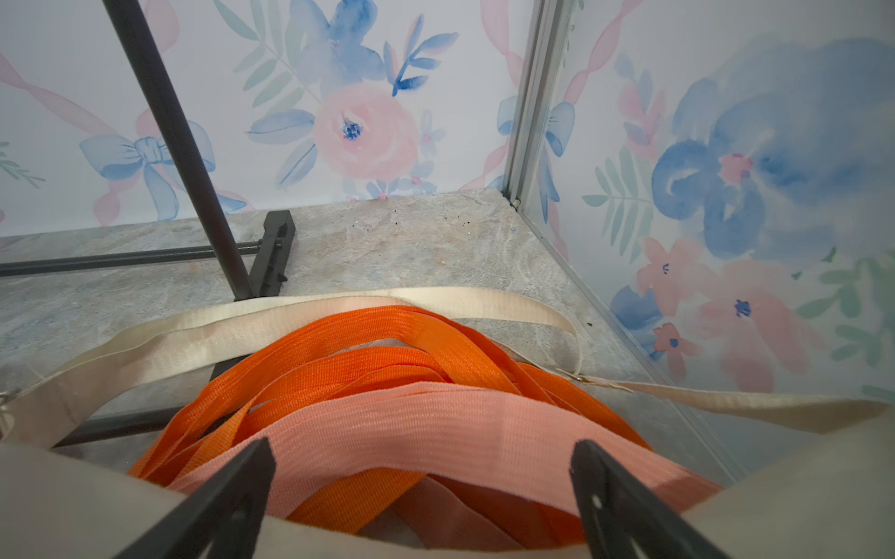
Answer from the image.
(1) How far laterally do the gripper fingers have to travel to be aligned with the orange strap at (303, 371)? Say it as you would aloud.
Solution: eight centimetres left
(2) I want to know how far the orange strap at (303, 371) is from the camera. Say it as you would aloud.
Solution: twenty-one centimetres
